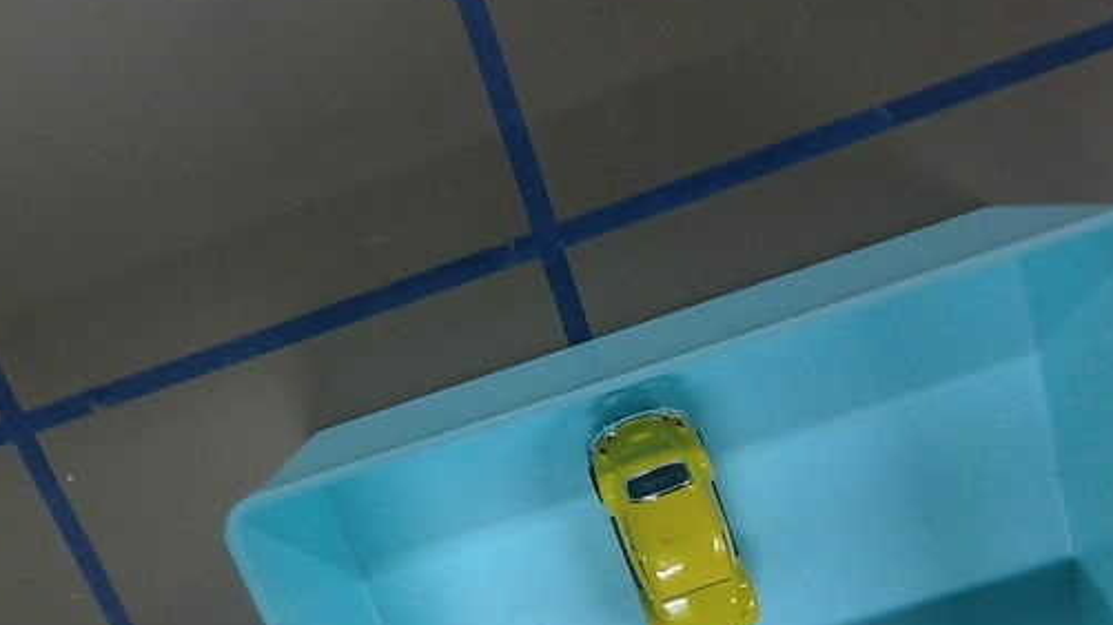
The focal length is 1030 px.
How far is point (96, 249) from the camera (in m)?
0.419
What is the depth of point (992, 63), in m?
0.388
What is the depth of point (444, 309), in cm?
42.3
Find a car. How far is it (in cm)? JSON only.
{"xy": [650, 468], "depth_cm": 40.7}
